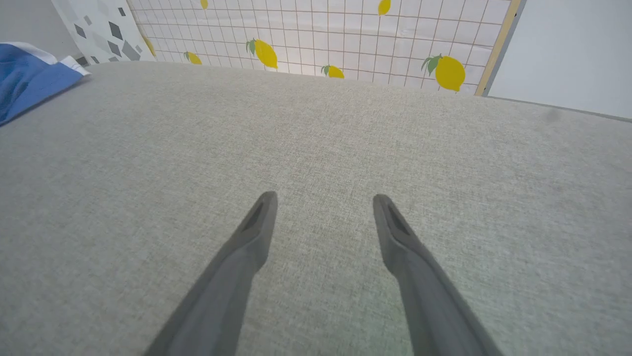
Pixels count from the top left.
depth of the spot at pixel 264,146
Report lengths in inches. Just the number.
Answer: 7.2
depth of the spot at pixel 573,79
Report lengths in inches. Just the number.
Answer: 27.5
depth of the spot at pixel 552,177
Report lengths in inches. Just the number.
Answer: 5.9
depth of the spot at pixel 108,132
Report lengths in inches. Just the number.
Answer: 8.2
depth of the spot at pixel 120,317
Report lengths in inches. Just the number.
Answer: 4.0
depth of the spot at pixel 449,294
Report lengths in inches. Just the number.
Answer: 2.4
